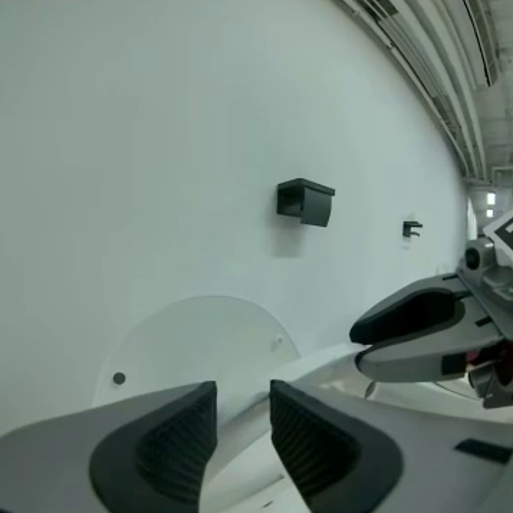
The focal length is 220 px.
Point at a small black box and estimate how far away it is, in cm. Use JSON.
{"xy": [303, 200], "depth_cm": 60.3}
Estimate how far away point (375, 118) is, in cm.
94.8
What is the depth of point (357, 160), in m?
0.878
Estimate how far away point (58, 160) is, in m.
0.355
